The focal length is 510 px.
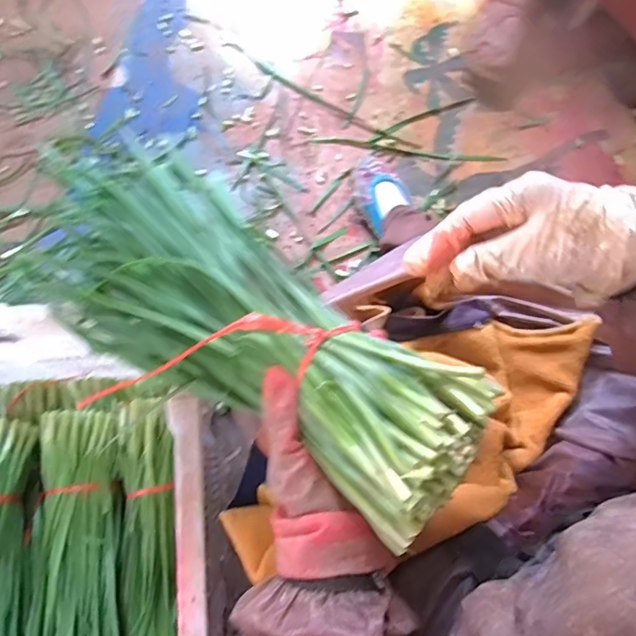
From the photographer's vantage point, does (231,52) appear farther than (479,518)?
Yes

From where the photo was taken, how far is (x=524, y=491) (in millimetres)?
379

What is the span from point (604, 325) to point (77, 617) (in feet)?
1.820

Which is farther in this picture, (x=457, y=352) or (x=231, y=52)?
(x=231, y=52)

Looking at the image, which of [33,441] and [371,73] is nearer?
[33,441]

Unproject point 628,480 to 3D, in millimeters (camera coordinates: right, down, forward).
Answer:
(219, 115, 363)

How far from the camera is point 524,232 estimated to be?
11.56 inches

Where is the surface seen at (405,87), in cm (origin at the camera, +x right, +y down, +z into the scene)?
(17.5, -45.9, 102.2)

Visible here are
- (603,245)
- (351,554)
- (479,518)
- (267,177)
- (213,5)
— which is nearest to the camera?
(603,245)

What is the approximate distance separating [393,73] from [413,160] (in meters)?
0.201

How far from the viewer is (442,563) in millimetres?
363

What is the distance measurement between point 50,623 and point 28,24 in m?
1.110

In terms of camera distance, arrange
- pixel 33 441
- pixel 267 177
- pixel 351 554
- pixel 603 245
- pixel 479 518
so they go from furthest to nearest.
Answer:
pixel 267 177
pixel 33 441
pixel 479 518
pixel 351 554
pixel 603 245

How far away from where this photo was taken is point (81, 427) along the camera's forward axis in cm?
58.9

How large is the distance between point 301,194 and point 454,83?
0.409 m

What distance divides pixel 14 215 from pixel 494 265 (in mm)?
920

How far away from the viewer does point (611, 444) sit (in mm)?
403

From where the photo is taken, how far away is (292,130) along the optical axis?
99.3 centimetres

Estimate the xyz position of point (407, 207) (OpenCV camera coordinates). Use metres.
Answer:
(0.148, -0.184, 0.855)

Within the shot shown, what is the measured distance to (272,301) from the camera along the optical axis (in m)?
0.334

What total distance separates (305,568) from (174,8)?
1155mm

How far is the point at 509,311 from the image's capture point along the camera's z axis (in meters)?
0.480

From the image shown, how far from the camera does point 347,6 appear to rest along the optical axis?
1098 mm
